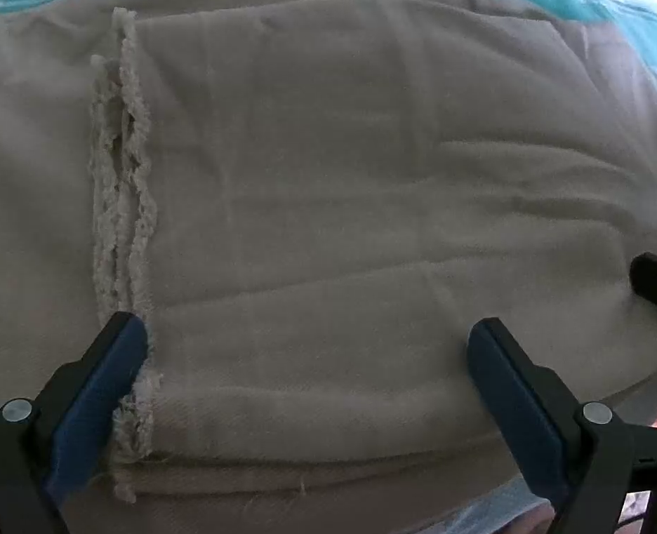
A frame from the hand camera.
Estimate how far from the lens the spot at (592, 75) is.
I'd estimate 7.2 inches.
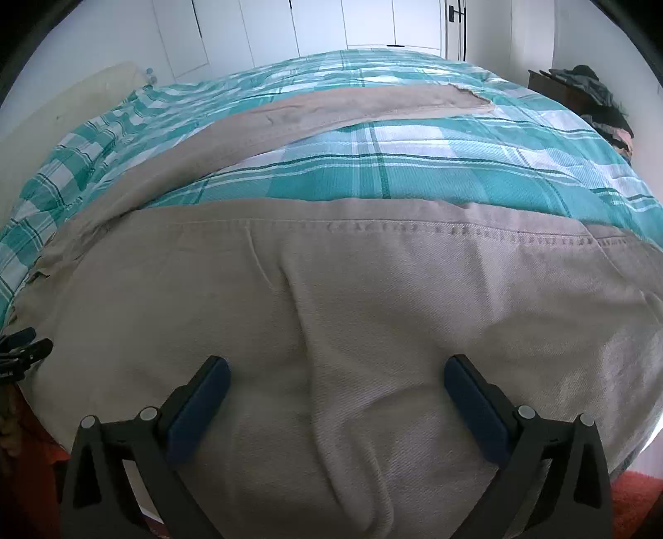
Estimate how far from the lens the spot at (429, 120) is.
I'd estimate 10.5 inches.
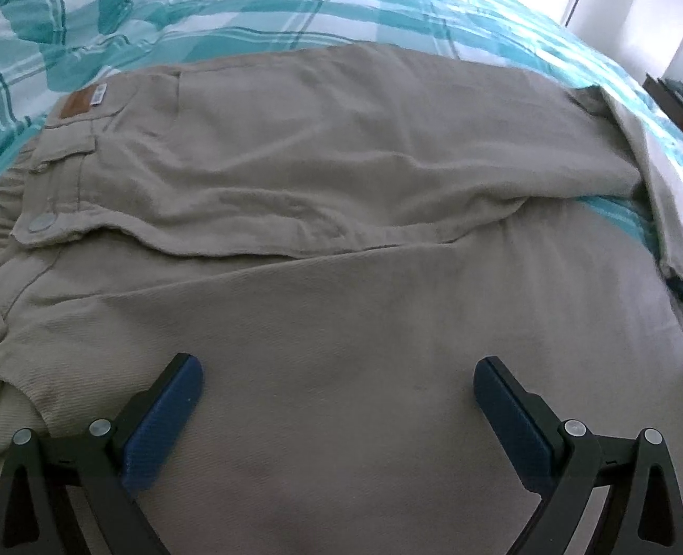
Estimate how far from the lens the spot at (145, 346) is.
I'd estimate 3.7 inches.
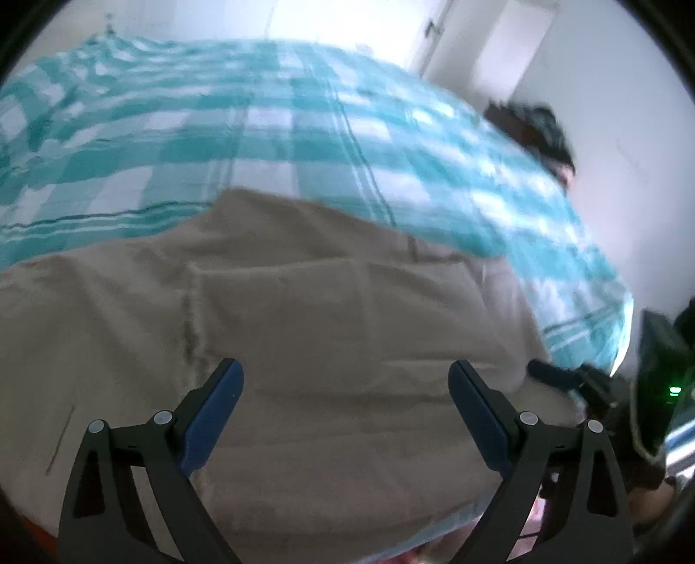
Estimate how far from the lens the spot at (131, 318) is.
I'd estimate 5.1 inches.
